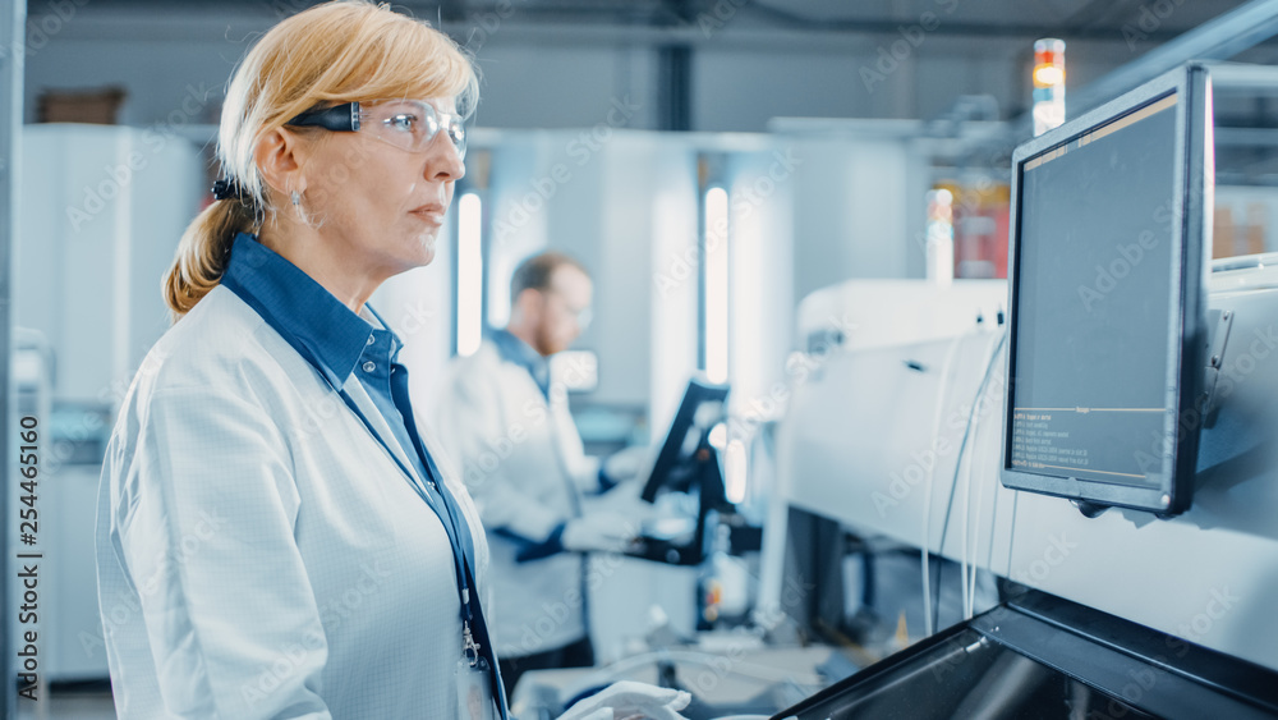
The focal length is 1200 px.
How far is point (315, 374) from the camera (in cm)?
127.6
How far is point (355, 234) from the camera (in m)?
1.311
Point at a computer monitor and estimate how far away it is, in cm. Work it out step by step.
Pixel: (1112, 302)
Endpoints: (1089, 513), (1131, 91)
Span in the image = √((1131 - 1089)² + (513 - 91)²) = 424 px
Actual span ≈ 37.6 cm
Distance from the camera = focal length · actual span / span in the image = 1200 · 37.6 / 424 = 106.4 cm
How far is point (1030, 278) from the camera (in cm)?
117.5
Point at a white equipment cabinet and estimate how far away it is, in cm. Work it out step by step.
Pixel: (90, 331)
Endpoints: (55, 680), (109, 128)
Span in the image = √((109 - 55)² + (680 - 128)²) = 555 px
Actual span ≈ 166.0 cm
Distance from the camera = focal length · actual span / span in the image = 1200 · 166.0 / 555 = 358.9 cm
